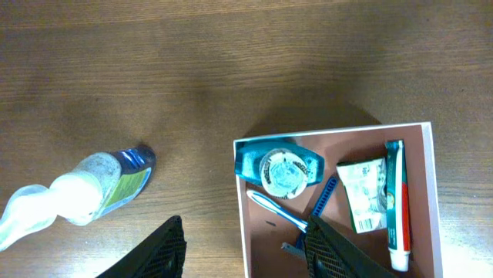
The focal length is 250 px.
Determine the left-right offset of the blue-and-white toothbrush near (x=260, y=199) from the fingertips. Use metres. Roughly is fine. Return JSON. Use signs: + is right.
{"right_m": 0.02}
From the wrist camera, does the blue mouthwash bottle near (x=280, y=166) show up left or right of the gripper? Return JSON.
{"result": "right"}
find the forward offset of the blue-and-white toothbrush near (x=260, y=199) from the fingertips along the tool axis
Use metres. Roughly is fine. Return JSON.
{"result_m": 0.19}
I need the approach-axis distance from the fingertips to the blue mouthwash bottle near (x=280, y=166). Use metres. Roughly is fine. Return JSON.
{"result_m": 0.07}
